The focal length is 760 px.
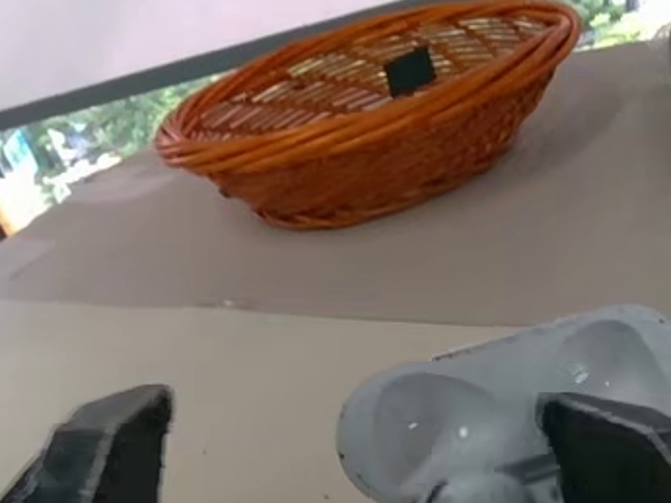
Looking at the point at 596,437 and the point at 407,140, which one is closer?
the point at 596,437

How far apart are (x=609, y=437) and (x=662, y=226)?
286mm

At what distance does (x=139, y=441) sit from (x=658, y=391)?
7.4cm

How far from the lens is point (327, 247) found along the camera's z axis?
0.43 meters

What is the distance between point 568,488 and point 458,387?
0.070 feet

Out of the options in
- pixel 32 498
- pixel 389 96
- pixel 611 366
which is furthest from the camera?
pixel 389 96

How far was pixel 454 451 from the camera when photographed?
10.9 cm

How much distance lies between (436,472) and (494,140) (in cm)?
34.9

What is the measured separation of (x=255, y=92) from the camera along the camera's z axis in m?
0.59

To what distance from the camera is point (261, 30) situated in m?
0.90

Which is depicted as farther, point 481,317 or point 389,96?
point 389,96

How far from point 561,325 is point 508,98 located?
0.32 meters

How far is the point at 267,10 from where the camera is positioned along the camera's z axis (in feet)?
2.90

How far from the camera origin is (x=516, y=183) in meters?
0.43

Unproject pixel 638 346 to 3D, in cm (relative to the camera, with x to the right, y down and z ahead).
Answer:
(4.5, 1.4, 11.3)

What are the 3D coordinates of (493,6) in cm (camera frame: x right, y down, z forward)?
(10.6, -16.5, 53.9)

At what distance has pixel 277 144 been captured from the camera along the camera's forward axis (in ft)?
1.32

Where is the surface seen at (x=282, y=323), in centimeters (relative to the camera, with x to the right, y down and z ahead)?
(-2.6, 3.6, 37.1)

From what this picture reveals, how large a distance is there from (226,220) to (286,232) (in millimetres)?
70

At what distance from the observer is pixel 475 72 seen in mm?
396

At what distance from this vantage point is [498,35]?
0.53 meters

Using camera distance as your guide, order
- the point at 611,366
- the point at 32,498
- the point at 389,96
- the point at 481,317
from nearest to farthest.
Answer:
the point at 32,498, the point at 611,366, the point at 481,317, the point at 389,96

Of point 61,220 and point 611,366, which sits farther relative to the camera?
point 61,220
